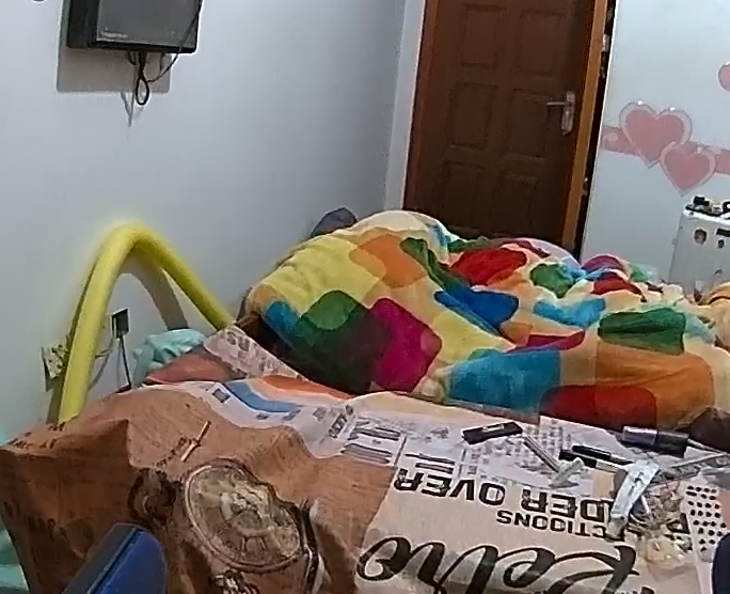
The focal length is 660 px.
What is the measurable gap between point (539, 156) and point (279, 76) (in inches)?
57.81

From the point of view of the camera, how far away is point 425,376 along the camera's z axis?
1.027 metres

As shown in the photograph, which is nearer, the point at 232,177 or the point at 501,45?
the point at 232,177

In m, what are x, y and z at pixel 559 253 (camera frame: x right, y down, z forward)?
(0.477, -0.111, 1.565)

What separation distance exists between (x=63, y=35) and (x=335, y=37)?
143.2 cm

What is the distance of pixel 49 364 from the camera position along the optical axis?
140.3 cm

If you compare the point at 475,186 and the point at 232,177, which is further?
the point at 475,186

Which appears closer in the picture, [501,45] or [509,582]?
[509,582]

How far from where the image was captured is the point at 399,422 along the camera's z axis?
32.35 inches

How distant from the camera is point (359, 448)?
2.453 feet

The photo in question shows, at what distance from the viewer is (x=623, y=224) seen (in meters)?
2.406

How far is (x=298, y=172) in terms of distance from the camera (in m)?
2.443

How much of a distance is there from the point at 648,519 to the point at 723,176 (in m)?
2.056

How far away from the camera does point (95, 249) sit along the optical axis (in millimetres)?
1500

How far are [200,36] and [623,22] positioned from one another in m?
1.567

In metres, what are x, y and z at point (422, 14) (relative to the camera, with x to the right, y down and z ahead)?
(0.260, -1.437, 3.108)

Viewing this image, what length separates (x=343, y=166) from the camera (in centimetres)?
282.9
